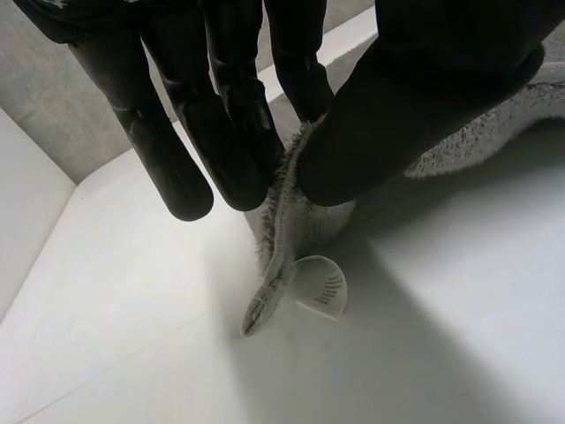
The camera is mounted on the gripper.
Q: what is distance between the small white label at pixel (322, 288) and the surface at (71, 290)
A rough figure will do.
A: The surface at (71, 290) lies at a distance from the small white label at pixel (322, 288) of about 266 mm.
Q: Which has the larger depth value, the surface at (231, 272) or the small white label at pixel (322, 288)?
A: Of the surface at (231, 272) and the small white label at pixel (322, 288), the one with the larger depth is the surface at (231, 272).
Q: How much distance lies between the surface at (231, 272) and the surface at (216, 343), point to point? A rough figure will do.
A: The distance of the surface at (231, 272) from the surface at (216, 343) is about 53 mm.
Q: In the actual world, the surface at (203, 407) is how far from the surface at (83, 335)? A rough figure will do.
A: The surface at (203, 407) and the surface at (83, 335) are 144 mm apart.
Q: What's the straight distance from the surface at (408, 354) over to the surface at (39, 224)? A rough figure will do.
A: distance from the surface at (408, 354) to the surface at (39, 224) is roughly 544 mm
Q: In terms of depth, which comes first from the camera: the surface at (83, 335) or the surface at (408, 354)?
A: In the comparison between the surface at (83, 335) and the surface at (408, 354), the closer to the camera is the surface at (408, 354).
